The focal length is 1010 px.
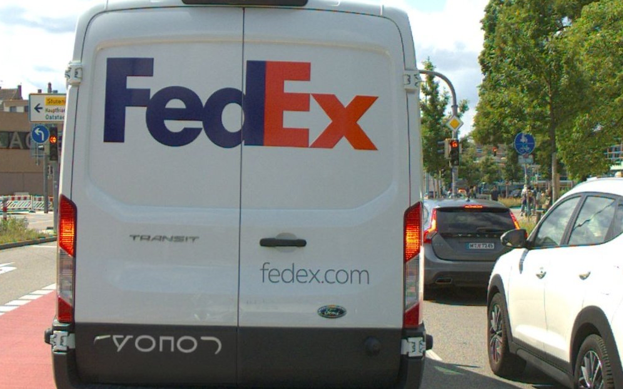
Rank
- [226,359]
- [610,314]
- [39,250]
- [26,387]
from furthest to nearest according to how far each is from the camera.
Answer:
[39,250] → [26,387] → [610,314] → [226,359]

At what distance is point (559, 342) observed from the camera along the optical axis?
7.13 meters

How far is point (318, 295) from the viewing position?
16.8ft

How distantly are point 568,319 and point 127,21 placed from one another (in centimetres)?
361

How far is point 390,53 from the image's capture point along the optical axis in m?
5.31

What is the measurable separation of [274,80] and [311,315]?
116cm

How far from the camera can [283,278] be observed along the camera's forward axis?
16.7ft

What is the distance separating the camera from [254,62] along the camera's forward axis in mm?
5203

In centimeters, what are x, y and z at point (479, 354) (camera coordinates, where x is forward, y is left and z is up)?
(985, -162, -148)

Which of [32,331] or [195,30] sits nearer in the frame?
[195,30]

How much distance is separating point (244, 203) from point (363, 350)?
0.93 m

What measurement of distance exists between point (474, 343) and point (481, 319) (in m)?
1.95

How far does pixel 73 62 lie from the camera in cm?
520

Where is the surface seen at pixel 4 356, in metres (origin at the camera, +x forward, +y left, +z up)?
(9.24, 2.85, -1.43)

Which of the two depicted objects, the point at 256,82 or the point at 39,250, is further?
the point at 39,250

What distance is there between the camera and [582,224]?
7450 millimetres

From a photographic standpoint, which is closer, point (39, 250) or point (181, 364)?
point (181, 364)

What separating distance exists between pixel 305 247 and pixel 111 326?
3.47 ft

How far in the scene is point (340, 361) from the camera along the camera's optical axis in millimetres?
5087

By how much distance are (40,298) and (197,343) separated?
31.9 ft

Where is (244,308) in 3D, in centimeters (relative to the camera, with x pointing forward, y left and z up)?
(506, 34, -55)

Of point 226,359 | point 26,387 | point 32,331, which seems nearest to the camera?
point 226,359

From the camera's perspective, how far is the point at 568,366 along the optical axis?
23.4 feet
